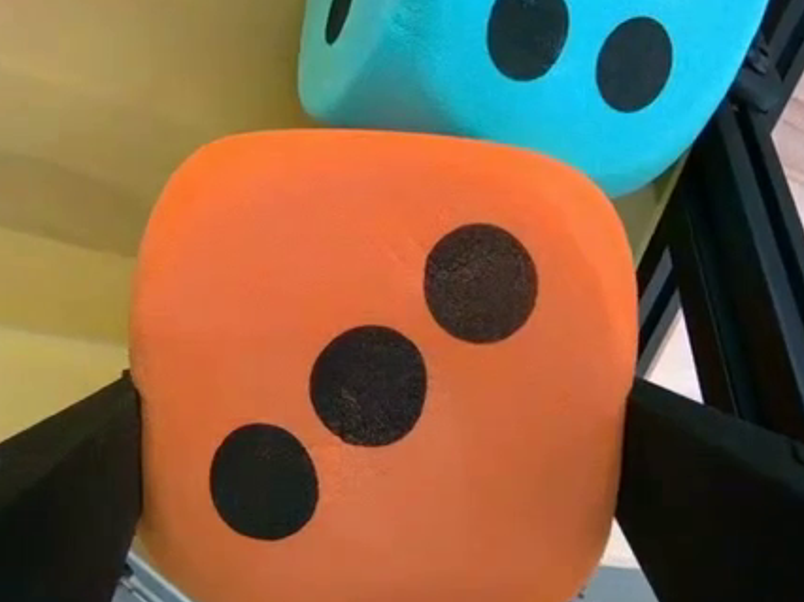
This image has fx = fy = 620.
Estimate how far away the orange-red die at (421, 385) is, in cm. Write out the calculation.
True span ~ 7.4 cm
Edge pixels: (138, 385), (629, 385)
Span in pixels = 629 - 138 = 491 px
Depth = focal length * true span / span in pixels = 620 * 7.4 / 491 = 9.3 cm
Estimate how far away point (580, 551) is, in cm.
9.4
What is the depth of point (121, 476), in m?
0.089
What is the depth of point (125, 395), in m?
0.093
